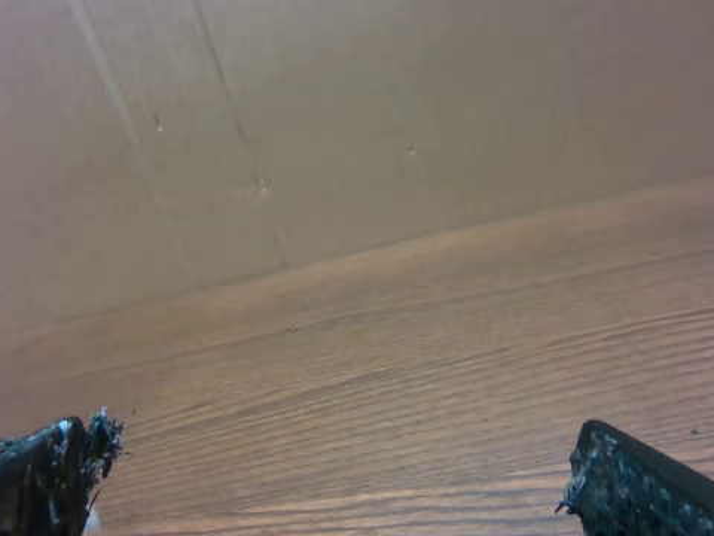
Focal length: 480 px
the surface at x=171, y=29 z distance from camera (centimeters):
53.8
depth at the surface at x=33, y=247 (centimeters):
66.3
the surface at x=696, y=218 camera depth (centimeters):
48.2
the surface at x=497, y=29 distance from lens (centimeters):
51.9
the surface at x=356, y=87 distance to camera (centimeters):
55.3
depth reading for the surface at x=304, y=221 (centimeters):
62.6
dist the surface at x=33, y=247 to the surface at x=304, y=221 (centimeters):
39.1
